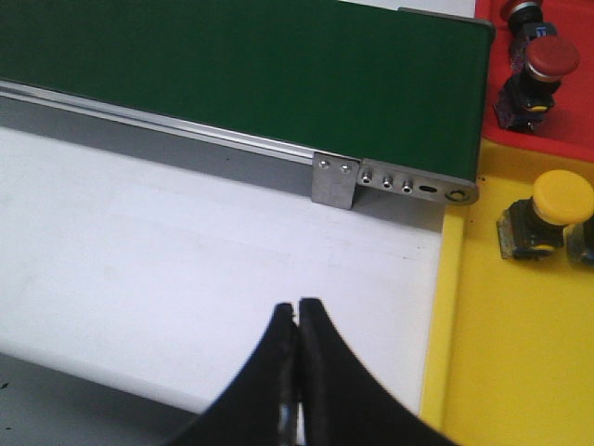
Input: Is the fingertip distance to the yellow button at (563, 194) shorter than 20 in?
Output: Yes
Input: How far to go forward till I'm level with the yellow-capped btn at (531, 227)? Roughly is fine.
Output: Approximately 19 cm
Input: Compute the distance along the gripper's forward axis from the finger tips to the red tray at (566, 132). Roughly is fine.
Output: Approximately 30 cm
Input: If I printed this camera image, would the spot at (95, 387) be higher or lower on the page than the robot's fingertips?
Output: Lower
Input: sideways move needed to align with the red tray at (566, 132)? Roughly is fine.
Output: 23 cm to the right
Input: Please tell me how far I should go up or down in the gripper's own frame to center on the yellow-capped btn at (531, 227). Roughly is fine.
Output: 5 cm down
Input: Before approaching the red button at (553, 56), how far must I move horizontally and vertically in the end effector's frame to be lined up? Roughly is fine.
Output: 19 cm to the right, then 6 cm up
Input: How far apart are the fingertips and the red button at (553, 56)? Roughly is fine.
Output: Approximately 33 cm
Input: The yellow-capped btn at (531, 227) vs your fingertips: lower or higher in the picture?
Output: Higher
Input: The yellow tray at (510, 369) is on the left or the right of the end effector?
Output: Right
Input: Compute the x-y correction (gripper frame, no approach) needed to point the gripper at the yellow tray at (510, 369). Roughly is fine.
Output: 14 cm to the right, then 14 cm down
